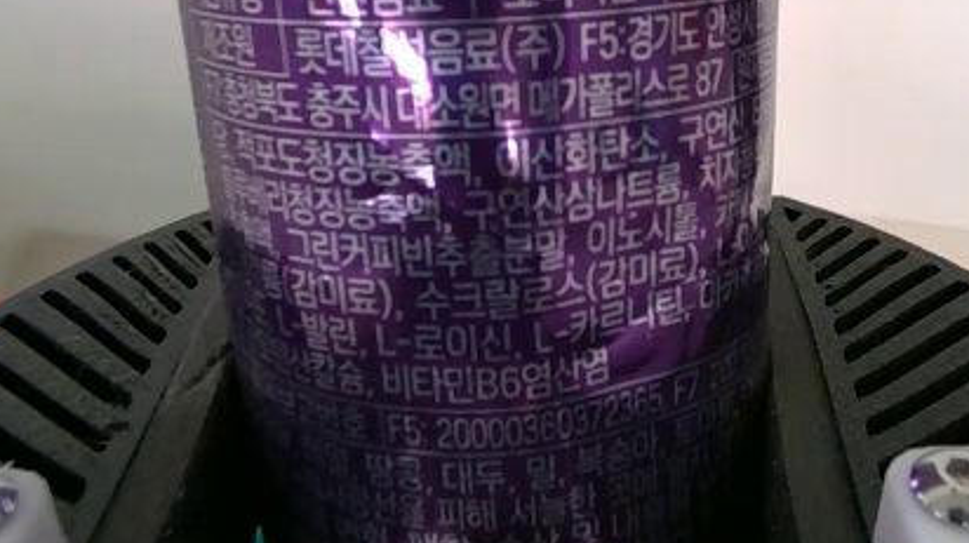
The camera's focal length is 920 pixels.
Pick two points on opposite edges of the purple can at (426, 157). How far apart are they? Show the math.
True size ≈ 5.2 cm
Opposite edges: (205, 157), (767, 157)
Apparent size = 767 - 205 = 562 px
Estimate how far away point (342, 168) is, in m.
0.073
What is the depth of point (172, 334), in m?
0.093
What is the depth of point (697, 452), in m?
0.085
